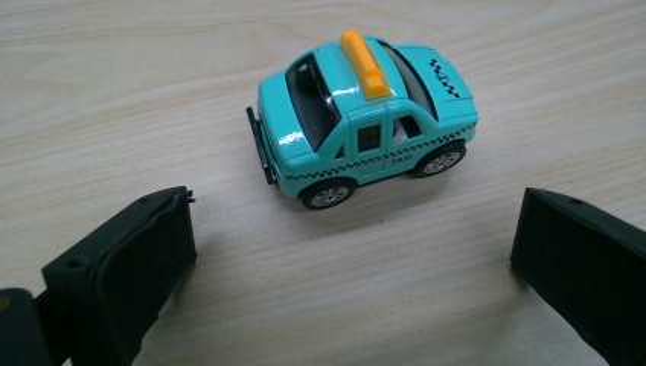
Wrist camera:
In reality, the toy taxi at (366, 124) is 4.0 cm wide.
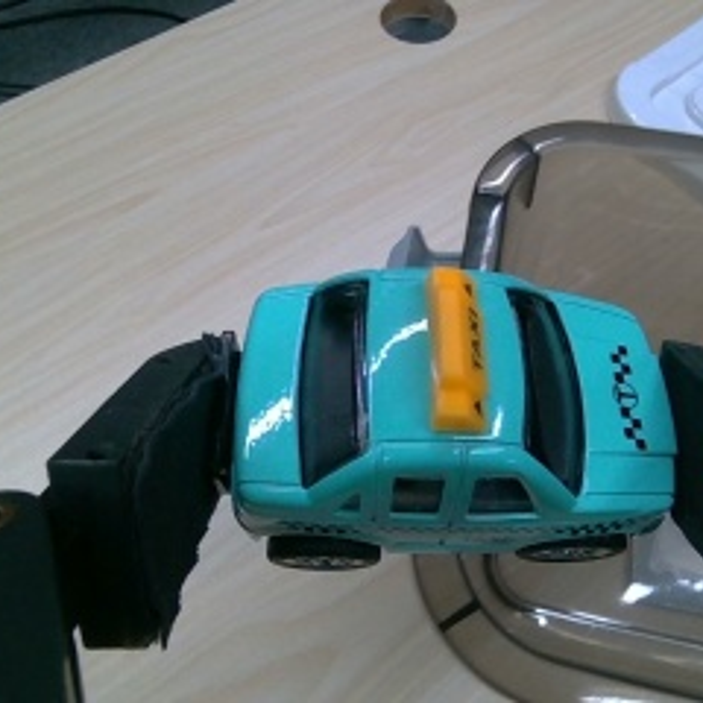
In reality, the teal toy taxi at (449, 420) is 3.8 cm wide.
